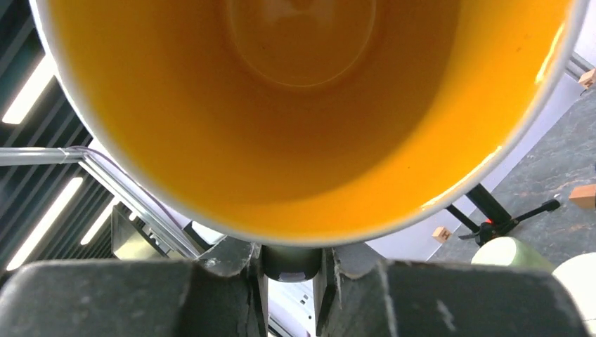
The 3D distance between the point at [581, 98] and the point at [270, 107] comes to eight hundred fifty millimetres.
The camera is separated from the point at [26, 241] by two thousand eight hundred twenty-nine millimetres.
Seen from the camera, the point at [581, 98] lies at a depth of six hundred sixty-five millimetres.
Looking at the point at [119, 144] and the point at [581, 220], the one further back is the point at [581, 220].
